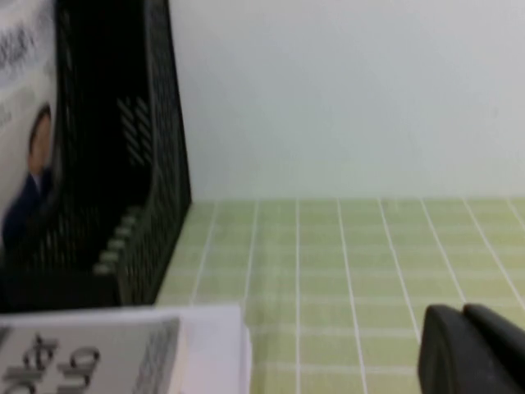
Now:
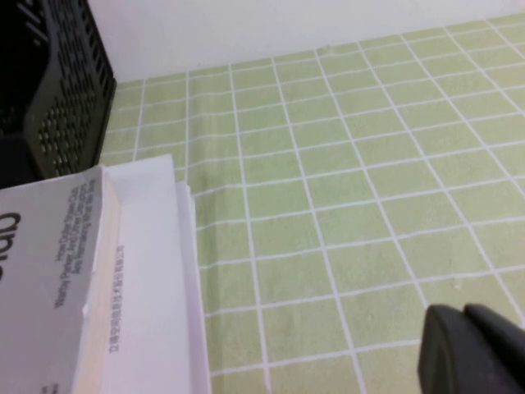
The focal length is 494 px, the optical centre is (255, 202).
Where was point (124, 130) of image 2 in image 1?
[193, 250]
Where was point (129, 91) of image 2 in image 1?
[201, 211]
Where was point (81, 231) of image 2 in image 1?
[154, 384]
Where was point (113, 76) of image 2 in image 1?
[190, 196]
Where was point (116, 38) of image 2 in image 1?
[200, 163]
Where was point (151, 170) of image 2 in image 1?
[219, 317]
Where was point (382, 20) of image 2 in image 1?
[447, 181]
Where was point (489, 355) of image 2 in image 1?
on the gripper
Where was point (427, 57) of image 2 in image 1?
[488, 226]
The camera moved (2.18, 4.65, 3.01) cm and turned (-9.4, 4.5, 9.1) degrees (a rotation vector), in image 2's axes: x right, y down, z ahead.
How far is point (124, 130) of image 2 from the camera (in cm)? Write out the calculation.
Same point in image 1: (193, 250)
Lens distortion: small
Without the rotation = (193, 250) rotated by (9.4, -4.5, -9.1) degrees = (156, 182)
Shift in y = 182 − 130 = 52 px
Pixels from centre = 182 − 202 = -20 px
Depth = (focal length × move down − pixels from centre × move ahead) / shift = (494 × 4.65 − (-20) × 3.01) / 52 = (2297.1 − (-60.2)) / 52 = 2357.3 / 52 = 45.3 cm
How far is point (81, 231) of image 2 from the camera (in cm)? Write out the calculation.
Same point in image 1: (154, 384)
Lens distortion: small
Without the rotation = (154, 384) rotated by (9.4, -4.5, -9.1) degrees = (142, 315)
Shift in y = 315 − 231 = 84 px
Pixels from centre = 315 − 202 = 113 px
Depth = (focal length × move down − pixels from centre × move ahead) / shift = (494 × 4.65 − 113 × 3.01) / 84 = (2297.1 − 340.13) / 84 = 1956.97 / 84 = 23.3 cm
